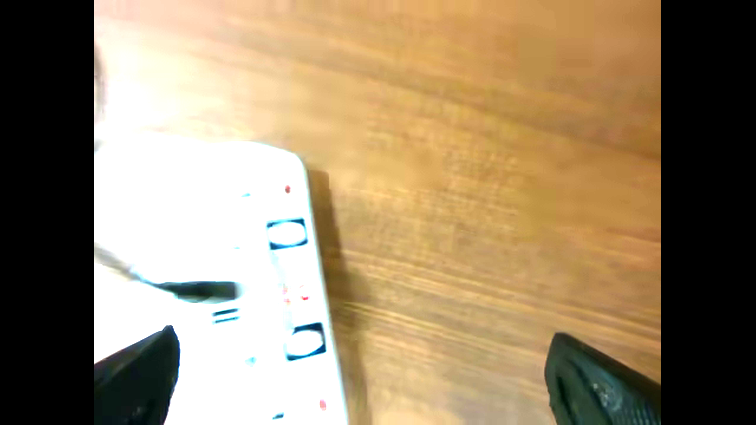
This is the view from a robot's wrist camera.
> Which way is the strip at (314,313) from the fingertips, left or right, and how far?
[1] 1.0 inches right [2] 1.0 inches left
[2]
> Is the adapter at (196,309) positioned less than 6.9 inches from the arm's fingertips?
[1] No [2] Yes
[2]
